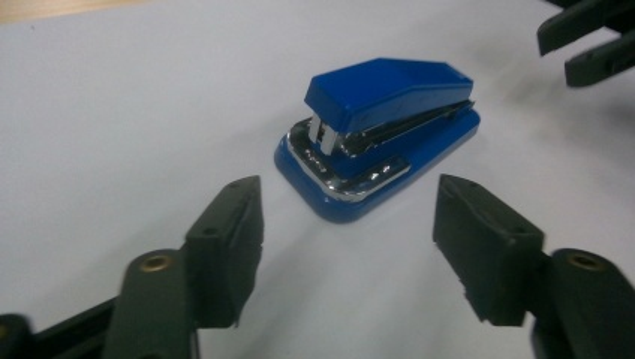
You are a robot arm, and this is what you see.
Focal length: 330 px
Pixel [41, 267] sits 118 millimeters from the camera.
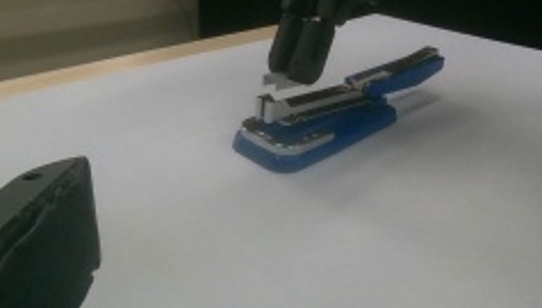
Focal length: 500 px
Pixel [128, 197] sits 284 millimeters from the camera.
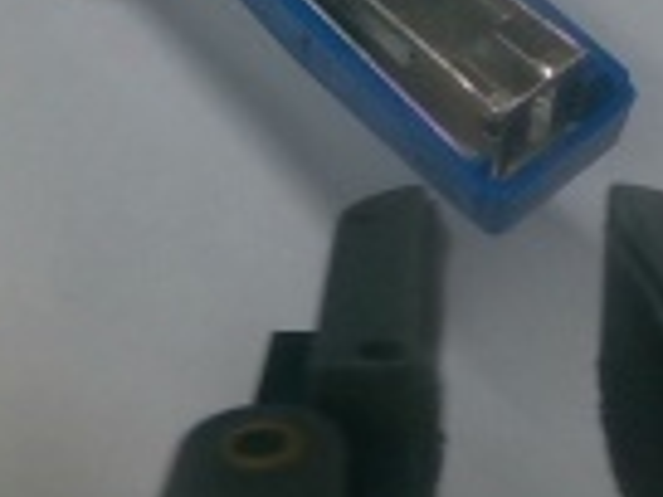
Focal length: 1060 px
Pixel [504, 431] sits 140 millimeters from the camera.
